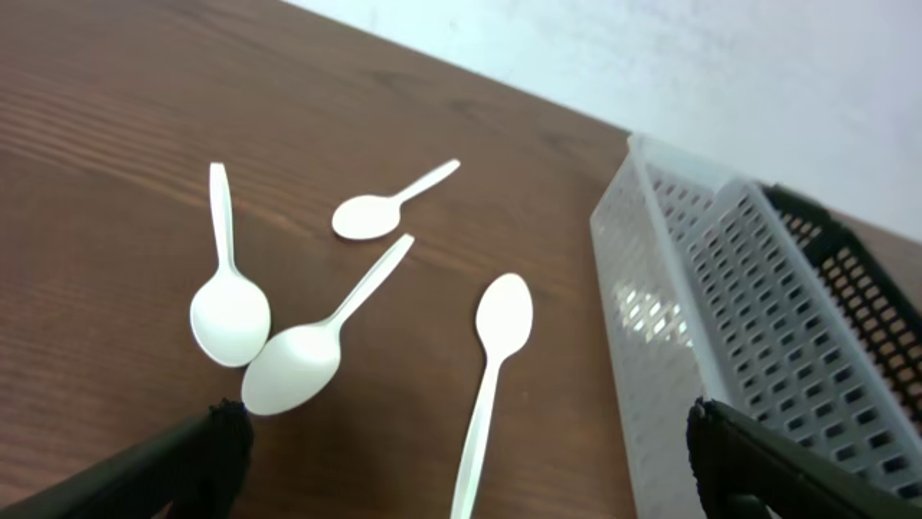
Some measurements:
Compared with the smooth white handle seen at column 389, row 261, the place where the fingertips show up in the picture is lower.
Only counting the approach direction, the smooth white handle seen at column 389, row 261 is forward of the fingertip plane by 21.4 centimeters.
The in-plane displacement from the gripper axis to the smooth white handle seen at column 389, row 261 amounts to 5.0 centimeters left and 6.9 centimeters down.
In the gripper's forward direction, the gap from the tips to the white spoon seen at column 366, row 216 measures 24.1 centimeters.
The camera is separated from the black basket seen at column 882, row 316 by 37.9 centimeters.
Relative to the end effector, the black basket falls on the right.
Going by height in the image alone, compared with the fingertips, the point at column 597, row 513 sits lower.
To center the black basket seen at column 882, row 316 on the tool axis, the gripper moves 34.2 centimeters right and 13.6 centimeters down.
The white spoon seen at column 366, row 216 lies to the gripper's left.
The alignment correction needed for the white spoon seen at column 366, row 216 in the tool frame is 6.9 centimeters left and 4.7 centimeters down.
